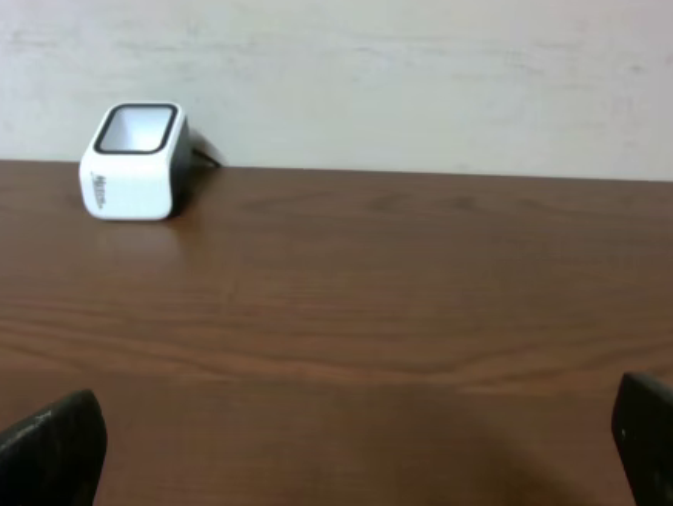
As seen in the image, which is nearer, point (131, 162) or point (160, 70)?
point (131, 162)

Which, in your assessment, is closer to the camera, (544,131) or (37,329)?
(37,329)

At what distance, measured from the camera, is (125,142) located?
19.57 inches

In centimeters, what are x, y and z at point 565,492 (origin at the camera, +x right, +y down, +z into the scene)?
(11.9, 12.4, 25.6)

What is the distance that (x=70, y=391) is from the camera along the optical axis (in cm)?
31.5

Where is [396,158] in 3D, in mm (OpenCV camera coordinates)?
(72, -114, 597)

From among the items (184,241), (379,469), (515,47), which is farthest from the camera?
(515,47)

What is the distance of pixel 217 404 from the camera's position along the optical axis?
0.31m

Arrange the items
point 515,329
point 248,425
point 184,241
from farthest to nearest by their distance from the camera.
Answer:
point 184,241 → point 515,329 → point 248,425

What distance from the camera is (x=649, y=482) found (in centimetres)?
8.3

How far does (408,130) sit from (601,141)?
22.2 centimetres

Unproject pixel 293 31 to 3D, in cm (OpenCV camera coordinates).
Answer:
(-4.6, -23.7, 53.2)

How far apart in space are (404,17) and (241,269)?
0.31 m

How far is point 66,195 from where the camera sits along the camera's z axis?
0.55 m

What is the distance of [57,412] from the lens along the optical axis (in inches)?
3.27

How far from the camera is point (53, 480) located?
0.08m

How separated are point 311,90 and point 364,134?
79mm

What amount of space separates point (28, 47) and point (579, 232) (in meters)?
0.63

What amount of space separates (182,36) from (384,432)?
46.9 cm

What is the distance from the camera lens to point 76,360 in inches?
13.25

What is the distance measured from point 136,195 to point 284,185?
160 mm

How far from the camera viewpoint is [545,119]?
1.824 feet
